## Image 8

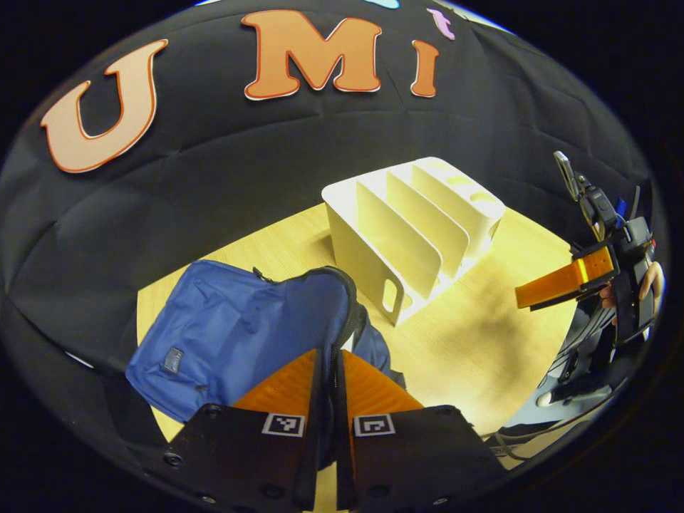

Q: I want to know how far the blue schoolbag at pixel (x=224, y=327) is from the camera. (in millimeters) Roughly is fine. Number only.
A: 309
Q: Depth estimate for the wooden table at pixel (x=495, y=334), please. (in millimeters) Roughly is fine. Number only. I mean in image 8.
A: 334
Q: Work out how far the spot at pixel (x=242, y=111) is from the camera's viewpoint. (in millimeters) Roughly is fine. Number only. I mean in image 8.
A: 337
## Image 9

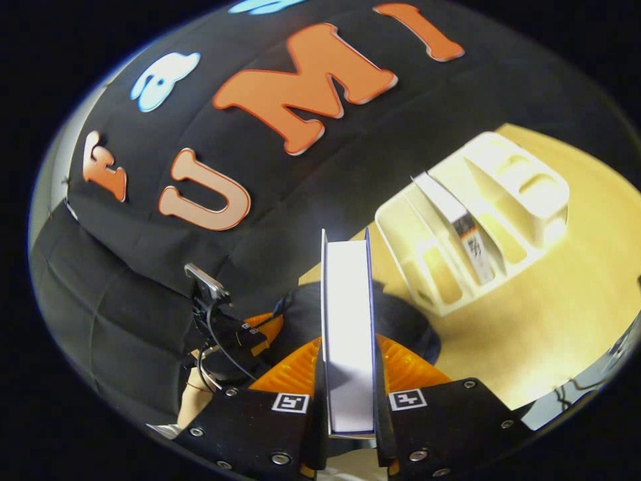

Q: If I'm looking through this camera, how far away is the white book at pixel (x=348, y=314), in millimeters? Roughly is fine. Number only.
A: 134
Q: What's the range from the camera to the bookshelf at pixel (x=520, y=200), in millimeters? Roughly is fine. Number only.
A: 233
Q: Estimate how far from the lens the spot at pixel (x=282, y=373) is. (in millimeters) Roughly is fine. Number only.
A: 95
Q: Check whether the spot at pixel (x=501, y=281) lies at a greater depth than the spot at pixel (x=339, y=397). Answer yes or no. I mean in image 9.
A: Yes.
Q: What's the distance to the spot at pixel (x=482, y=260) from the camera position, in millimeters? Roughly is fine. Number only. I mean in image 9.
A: 289
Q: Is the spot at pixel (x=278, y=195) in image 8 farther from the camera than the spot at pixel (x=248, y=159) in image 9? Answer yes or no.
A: Yes.
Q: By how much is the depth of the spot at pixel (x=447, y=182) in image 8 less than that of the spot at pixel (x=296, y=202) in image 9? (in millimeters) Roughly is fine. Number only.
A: 159
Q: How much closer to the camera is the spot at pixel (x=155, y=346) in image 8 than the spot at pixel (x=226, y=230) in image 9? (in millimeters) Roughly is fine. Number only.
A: 415
